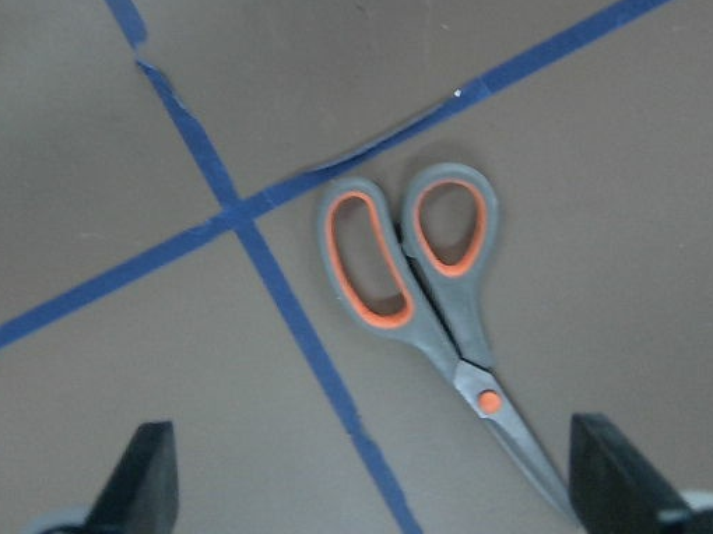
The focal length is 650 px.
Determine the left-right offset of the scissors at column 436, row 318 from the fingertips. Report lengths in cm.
Right: 3.8 cm

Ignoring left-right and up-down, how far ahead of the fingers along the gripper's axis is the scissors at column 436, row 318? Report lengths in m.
0.124 m

